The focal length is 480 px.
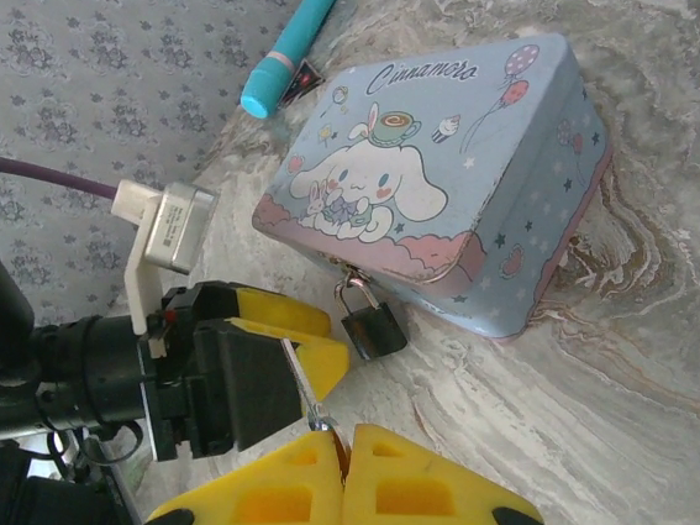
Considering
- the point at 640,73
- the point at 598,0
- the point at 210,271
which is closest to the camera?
the point at 640,73

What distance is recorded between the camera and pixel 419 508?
7.2 centimetres

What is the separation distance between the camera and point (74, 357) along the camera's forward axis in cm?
23.0

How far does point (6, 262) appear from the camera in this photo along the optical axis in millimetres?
584

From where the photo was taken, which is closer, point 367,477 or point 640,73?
point 367,477

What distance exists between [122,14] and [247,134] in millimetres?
228

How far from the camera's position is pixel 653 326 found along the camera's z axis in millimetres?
205

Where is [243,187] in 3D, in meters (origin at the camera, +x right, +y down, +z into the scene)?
(-0.118, -0.083, 0.533)

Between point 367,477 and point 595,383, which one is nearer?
point 367,477

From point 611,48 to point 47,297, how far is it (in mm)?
666

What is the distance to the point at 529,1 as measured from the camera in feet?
1.19

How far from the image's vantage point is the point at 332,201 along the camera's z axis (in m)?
0.27

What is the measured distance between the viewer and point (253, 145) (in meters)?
0.57

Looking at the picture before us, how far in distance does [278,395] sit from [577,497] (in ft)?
0.43

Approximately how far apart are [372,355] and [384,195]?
9.6 centimetres

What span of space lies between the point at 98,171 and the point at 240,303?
1.476ft

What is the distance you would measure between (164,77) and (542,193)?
595mm

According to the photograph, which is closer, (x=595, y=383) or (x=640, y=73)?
(x=595, y=383)

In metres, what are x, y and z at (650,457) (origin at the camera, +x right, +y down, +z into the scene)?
(0.114, 0.075, 0.184)

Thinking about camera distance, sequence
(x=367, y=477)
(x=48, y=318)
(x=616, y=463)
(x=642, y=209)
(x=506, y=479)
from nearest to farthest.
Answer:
(x=367, y=477) < (x=616, y=463) < (x=506, y=479) < (x=642, y=209) < (x=48, y=318)

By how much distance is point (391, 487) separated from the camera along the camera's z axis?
0.07 metres

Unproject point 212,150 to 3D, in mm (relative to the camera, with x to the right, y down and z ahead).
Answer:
(-186, -152, 652)

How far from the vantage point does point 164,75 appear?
65.5 cm
